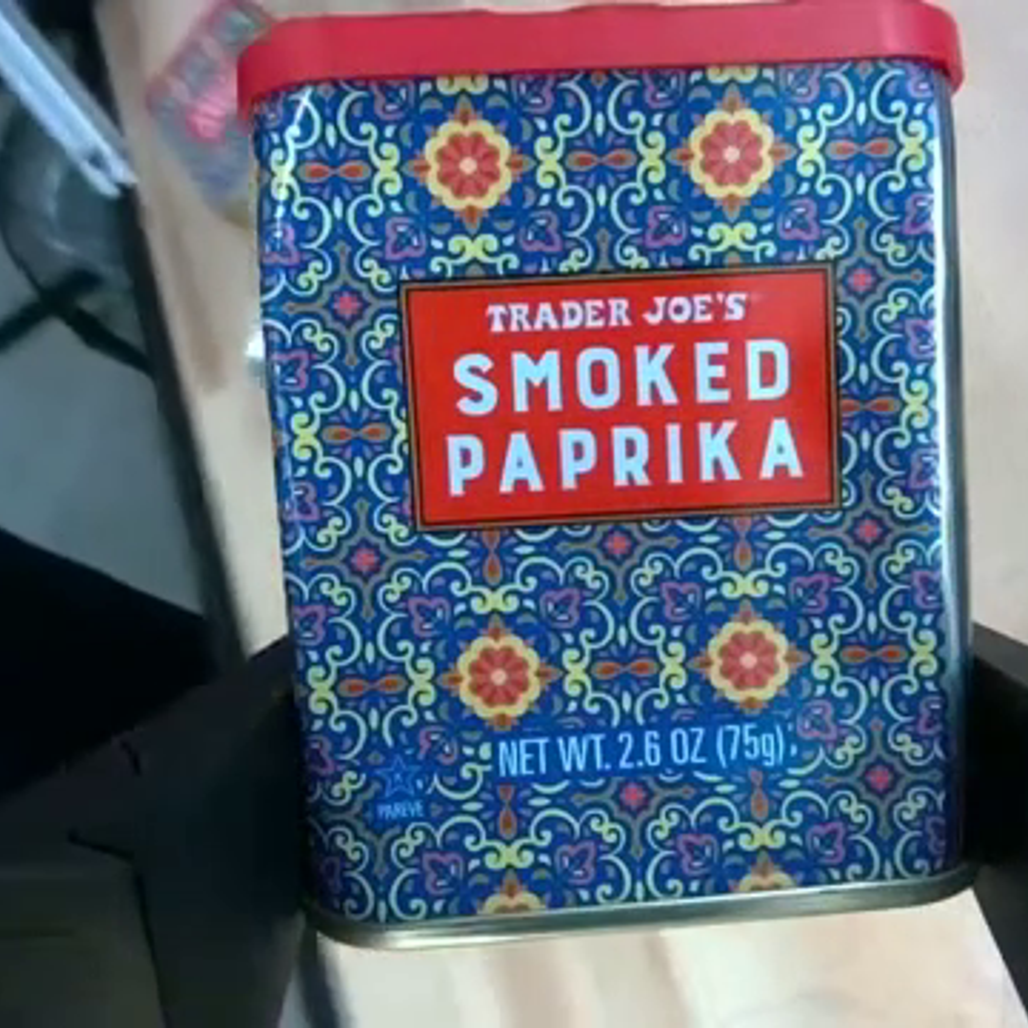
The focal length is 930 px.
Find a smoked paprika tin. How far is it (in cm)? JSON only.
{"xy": [609, 204], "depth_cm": 7.7}
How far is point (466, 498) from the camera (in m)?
0.079
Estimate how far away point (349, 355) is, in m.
0.078
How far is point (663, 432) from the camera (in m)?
0.079
